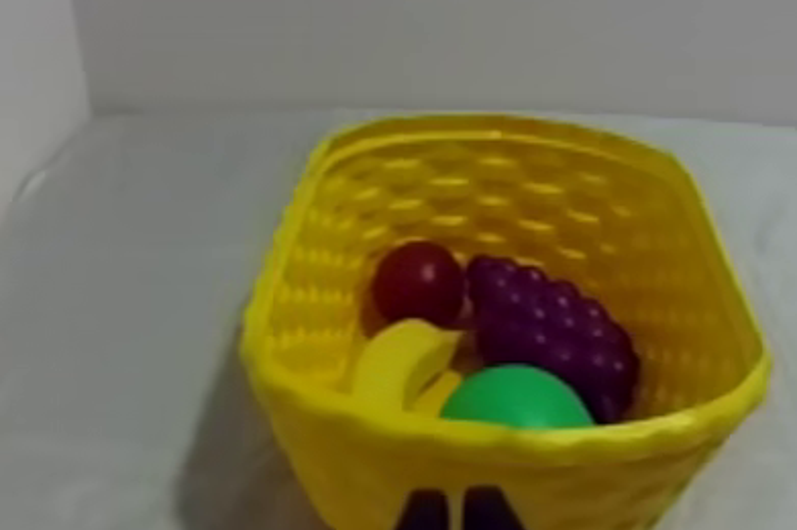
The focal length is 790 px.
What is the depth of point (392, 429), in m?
0.235
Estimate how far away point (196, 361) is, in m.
0.427
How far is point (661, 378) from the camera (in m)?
0.354
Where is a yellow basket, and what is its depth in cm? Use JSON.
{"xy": [343, 451], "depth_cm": 25.1}
